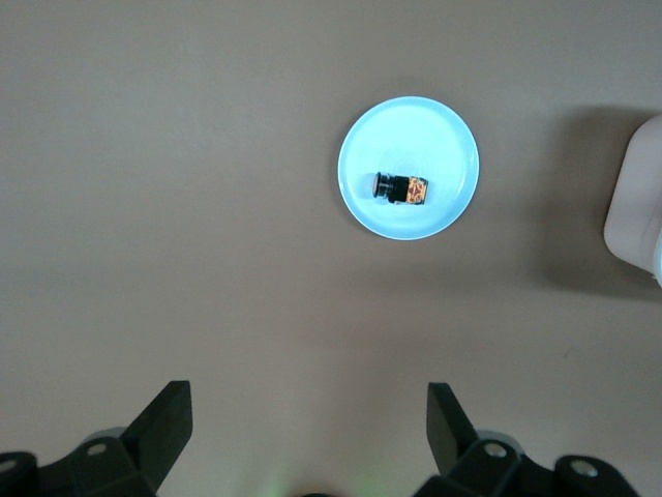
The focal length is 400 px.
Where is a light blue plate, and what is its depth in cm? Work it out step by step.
Pixel: (410, 135)
Endpoints: (408, 96), (408, 239)
Apparent size = 239 - 96 = 143 px
Actual size ≈ 18.6 cm
Distance = focal length · actual size / apparent size = 400 · 18.6 / 143 = 52.0 cm
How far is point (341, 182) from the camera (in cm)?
53.2
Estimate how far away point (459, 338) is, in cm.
60.0
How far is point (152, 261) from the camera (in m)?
0.58
